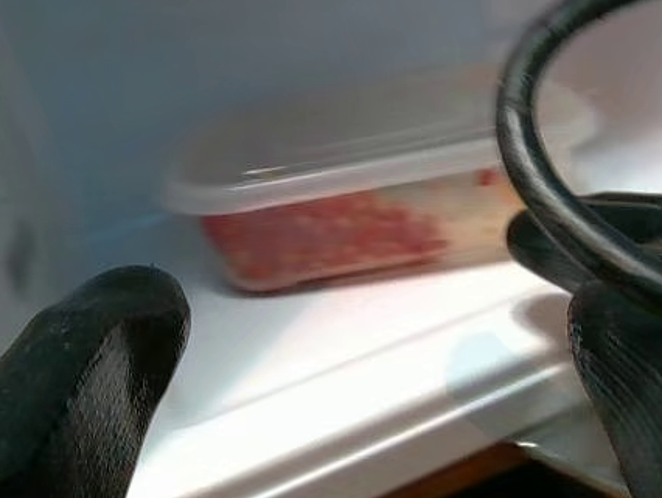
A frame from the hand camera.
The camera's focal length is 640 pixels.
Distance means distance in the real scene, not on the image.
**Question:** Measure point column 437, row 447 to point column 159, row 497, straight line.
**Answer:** roughly 9.0cm

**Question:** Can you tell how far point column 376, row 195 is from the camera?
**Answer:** roughly 25.7cm

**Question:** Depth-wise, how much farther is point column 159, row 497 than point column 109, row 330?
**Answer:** roughly 10.8cm

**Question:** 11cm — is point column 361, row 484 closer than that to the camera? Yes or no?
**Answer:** no

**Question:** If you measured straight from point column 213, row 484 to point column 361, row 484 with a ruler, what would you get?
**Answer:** roughly 4.9cm

